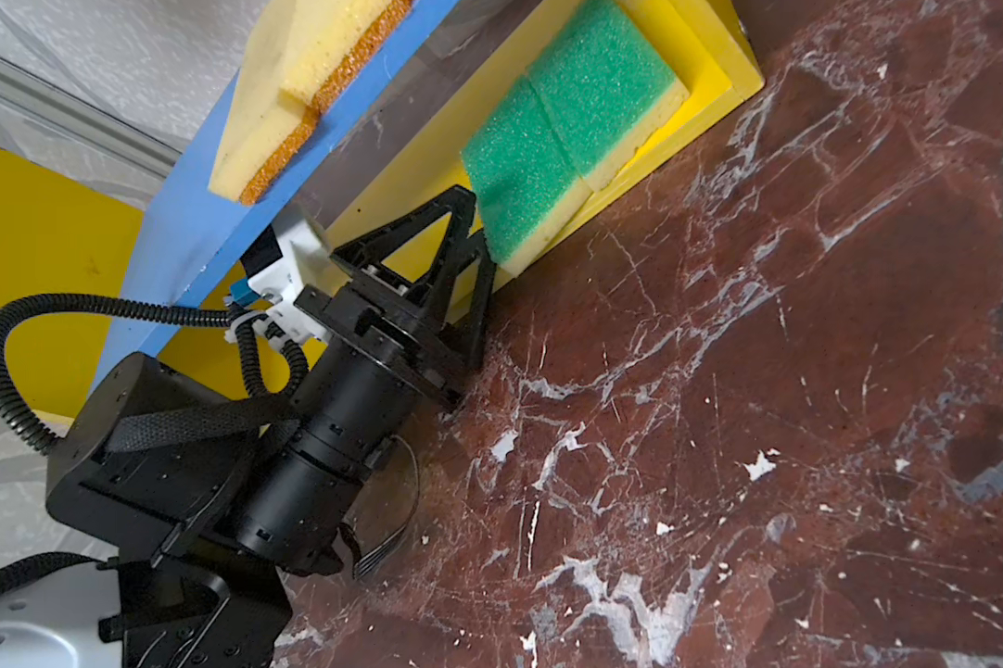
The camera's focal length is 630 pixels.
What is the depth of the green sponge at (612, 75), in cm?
34.2
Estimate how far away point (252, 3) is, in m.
0.606
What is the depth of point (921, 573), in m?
0.200
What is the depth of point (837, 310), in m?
0.247
